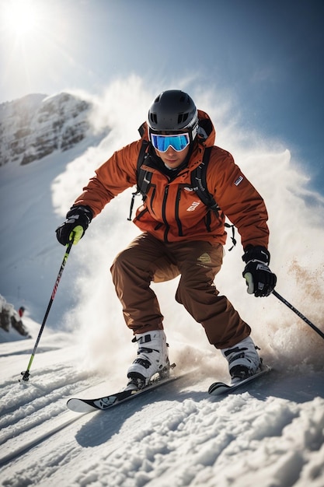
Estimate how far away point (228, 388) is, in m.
1.93
